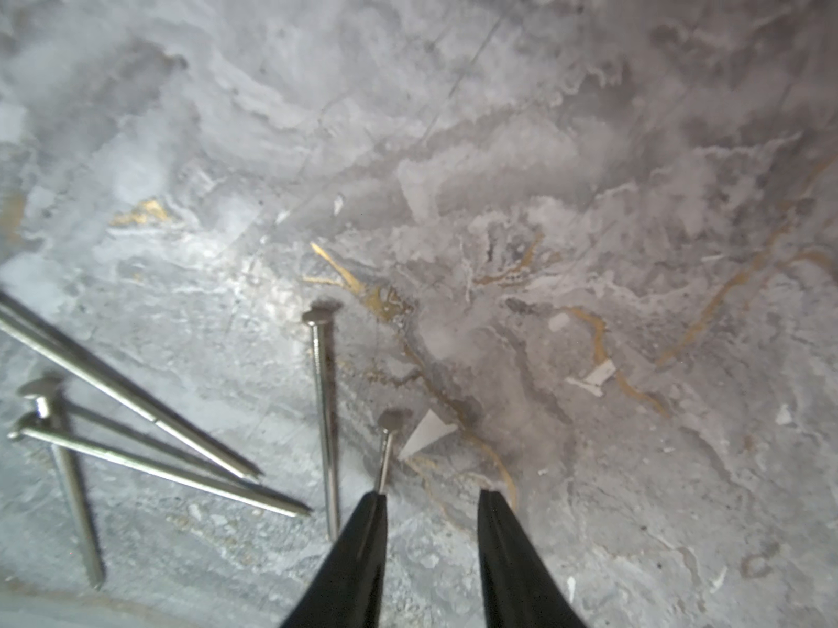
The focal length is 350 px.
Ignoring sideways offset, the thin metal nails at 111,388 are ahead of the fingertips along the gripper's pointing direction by 0.7 centimetres.
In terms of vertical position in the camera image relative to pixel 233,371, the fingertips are further down.
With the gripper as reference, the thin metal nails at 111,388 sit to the left.
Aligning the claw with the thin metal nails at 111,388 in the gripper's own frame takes 8.3 centimetres left and 3.3 centimetres up.
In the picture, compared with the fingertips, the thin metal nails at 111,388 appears higher.
